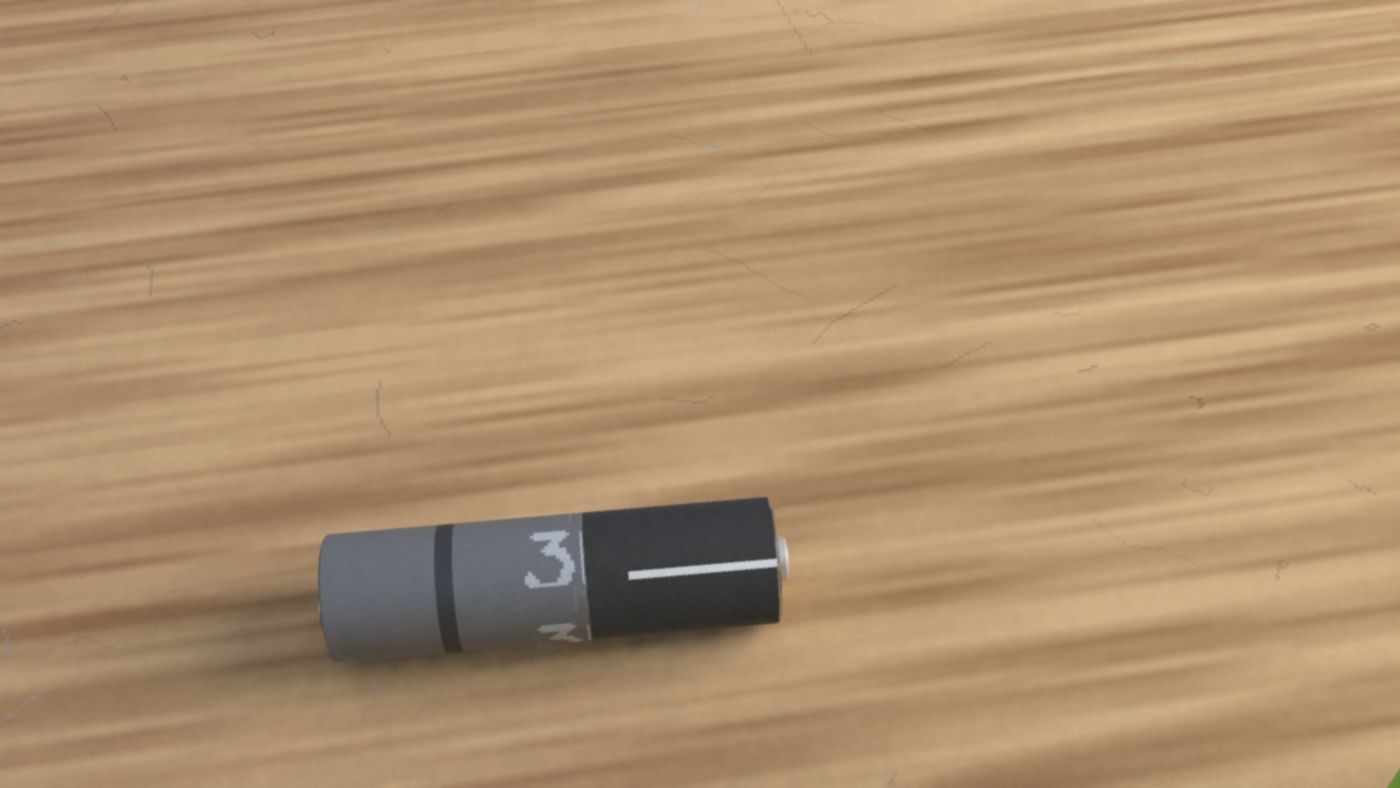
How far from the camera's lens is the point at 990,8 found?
10.35 inches

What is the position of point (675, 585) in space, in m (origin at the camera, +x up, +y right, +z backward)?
(-0.021, -0.003, -0.181)

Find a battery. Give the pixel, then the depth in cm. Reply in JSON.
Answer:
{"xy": [550, 579], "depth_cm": 18.0}

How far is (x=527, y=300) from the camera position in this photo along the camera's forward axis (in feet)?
0.737

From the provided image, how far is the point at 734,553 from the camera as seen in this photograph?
7.14 inches

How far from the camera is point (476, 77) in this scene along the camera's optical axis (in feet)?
0.835

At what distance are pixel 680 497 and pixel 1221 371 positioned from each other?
0.236 ft

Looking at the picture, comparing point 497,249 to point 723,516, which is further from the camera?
point 497,249

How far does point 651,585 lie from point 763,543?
0.043 feet

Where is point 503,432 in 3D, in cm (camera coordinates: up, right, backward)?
(-0.5, -2.5, -21.0)

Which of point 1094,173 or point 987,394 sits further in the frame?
point 1094,173

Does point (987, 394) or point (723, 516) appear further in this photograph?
point (987, 394)

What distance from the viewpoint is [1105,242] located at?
22.9cm

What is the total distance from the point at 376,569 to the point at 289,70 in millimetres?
106

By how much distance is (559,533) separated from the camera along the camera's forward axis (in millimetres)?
183

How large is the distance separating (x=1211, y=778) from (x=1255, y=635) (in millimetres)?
19

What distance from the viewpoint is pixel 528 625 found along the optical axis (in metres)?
0.181

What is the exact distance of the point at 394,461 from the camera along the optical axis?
0.681ft
